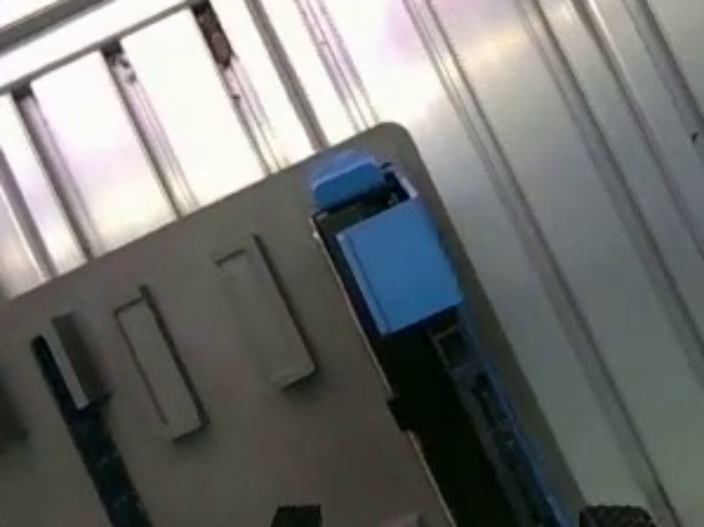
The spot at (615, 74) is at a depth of 0.371 meters.
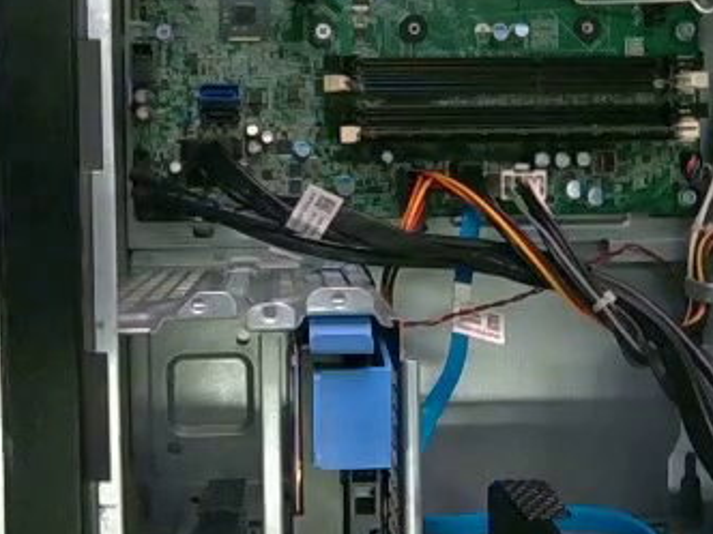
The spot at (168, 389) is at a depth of 0.376 meters.
